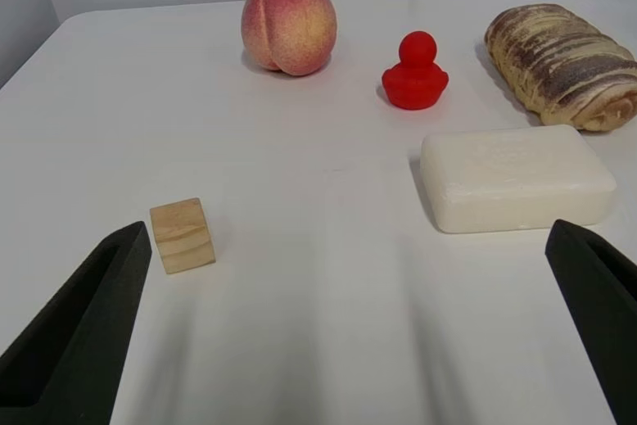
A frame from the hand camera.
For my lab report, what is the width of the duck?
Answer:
About 37 millimeters.
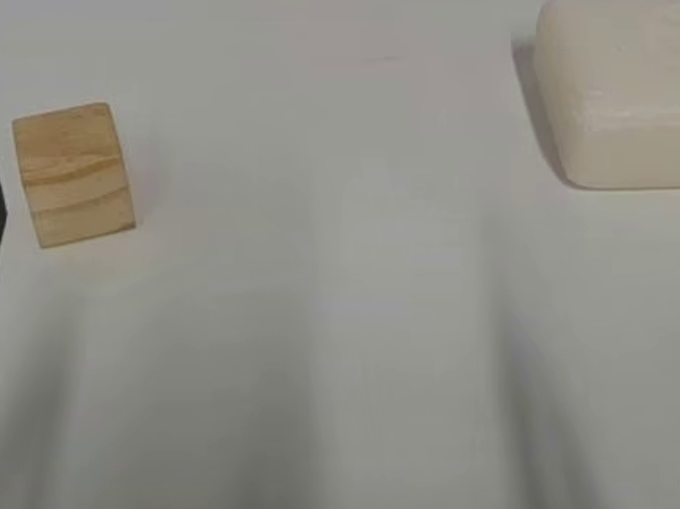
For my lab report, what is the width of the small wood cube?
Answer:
About 25 millimeters.
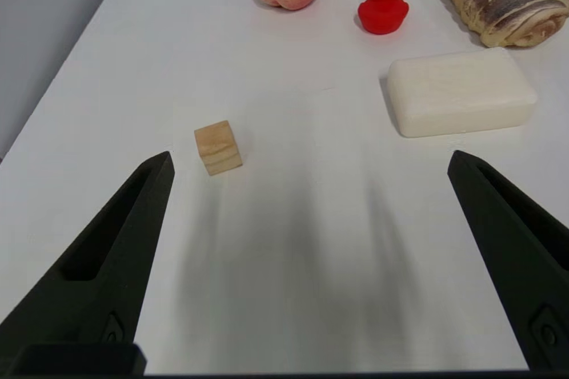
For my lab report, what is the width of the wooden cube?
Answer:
About 26 millimeters.
